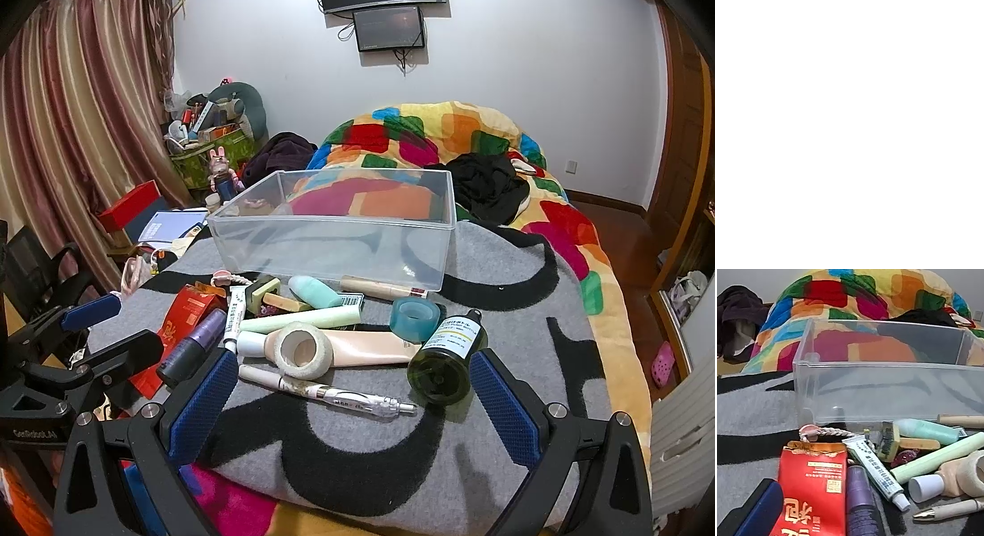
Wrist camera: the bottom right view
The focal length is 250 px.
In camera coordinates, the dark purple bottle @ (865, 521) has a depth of 6.0 inches.
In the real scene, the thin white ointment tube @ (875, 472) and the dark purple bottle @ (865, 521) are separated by 2.2 inches, point to point.
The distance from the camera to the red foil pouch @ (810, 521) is 6.5 inches.
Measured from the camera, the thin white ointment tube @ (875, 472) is 7.9 inches away.
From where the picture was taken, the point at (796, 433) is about 10.1 inches away.
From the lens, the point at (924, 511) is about 6.8 inches away.
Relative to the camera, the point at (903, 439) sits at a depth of 8.9 inches.
